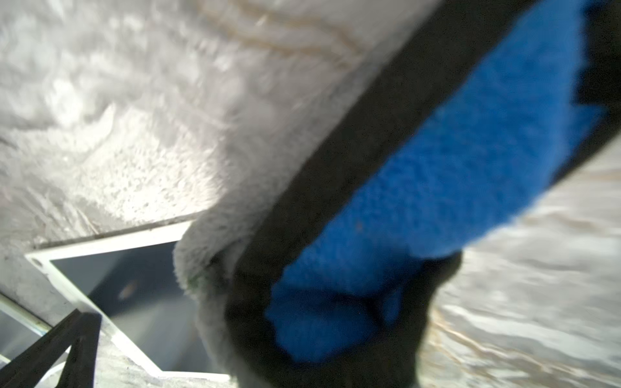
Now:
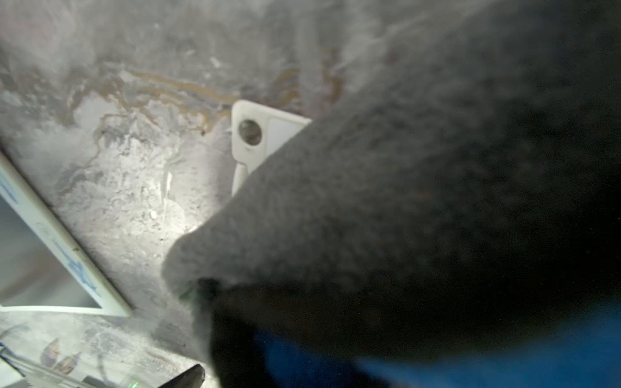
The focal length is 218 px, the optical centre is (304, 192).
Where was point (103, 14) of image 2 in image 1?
out of view
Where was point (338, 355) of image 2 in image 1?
moved
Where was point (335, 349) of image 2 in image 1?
moved
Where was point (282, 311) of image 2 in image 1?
moved
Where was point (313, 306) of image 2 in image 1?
moved
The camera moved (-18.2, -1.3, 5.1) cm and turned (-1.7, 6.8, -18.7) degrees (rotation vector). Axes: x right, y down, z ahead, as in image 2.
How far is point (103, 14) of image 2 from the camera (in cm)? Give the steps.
Match in image 1: out of view, so can't triangulate
Depth by eye ≈ 7.6 cm
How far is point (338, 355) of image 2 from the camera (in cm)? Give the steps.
Match in image 1: it moved, so can't triangulate
Depth by eye ≈ 5.5 cm
